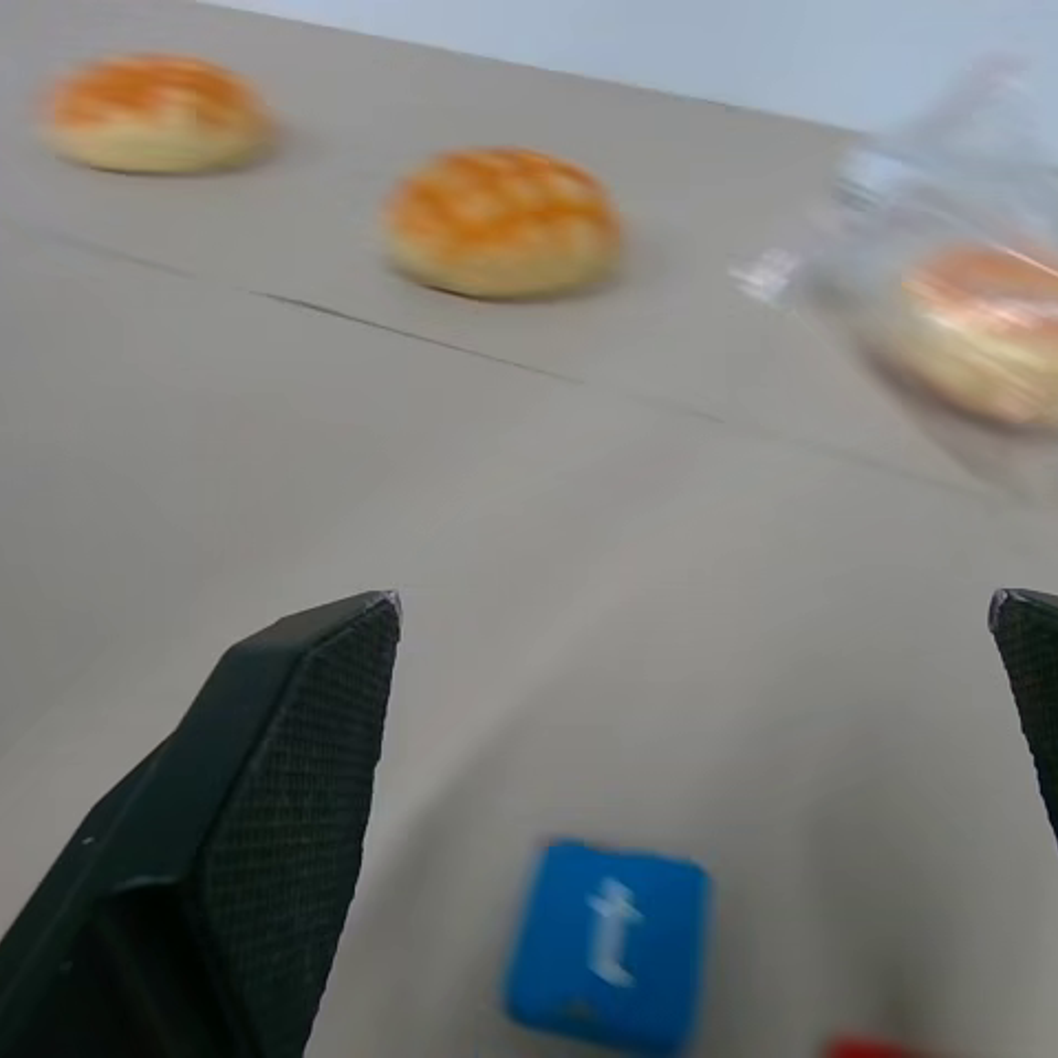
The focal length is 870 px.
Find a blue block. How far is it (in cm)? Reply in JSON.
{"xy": [607, 959], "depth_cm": 14.0}
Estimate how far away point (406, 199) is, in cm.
33.1
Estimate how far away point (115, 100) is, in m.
0.387
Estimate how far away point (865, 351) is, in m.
0.326
